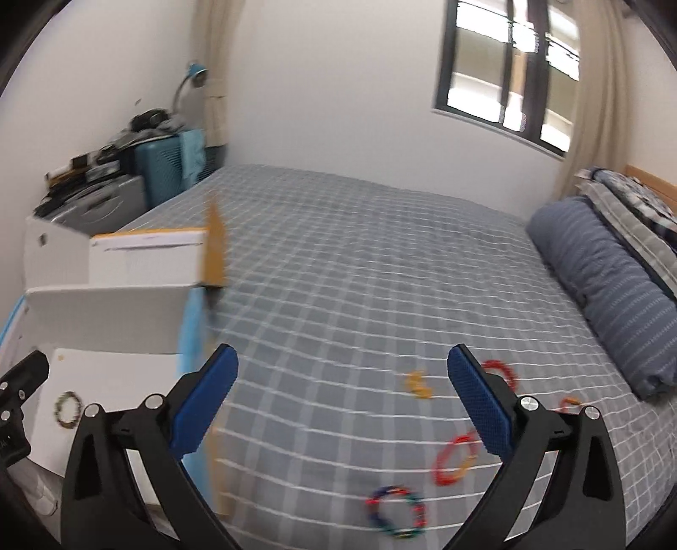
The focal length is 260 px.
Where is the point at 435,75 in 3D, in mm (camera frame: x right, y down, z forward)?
(383, -856, 825)

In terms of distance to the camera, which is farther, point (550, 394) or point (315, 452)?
point (550, 394)

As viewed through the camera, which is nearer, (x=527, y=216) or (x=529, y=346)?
(x=529, y=346)

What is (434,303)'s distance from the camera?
0.520 metres

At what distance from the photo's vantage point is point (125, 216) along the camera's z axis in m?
0.667

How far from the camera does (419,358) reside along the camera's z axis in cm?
37.9

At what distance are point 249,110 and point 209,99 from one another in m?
0.213

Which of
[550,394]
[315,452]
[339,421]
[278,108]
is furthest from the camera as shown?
[278,108]

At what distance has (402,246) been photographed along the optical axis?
0.731 m

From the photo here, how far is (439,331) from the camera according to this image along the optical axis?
1.457 feet

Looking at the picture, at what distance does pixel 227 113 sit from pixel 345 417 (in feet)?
4.490

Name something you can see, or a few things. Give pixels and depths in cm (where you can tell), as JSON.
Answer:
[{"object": "striped blue pillow", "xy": [600, 288]}, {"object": "blue multicoloured bracelet", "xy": [395, 511]}, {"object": "red bracelet", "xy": [503, 369]}, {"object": "checked grey bedspread", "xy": [360, 262], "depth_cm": 62.6}, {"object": "red-and-orange bracelet", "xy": [452, 458]}, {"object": "window", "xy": [507, 71]}]

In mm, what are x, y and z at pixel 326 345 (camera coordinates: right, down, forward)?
(-28, 105, 381)

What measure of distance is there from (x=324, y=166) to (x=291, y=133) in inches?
8.93

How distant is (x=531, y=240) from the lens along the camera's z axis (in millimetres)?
890

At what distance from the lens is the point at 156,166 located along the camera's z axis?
0.744m

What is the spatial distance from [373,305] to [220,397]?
41.2cm

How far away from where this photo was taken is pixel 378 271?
1.971ft
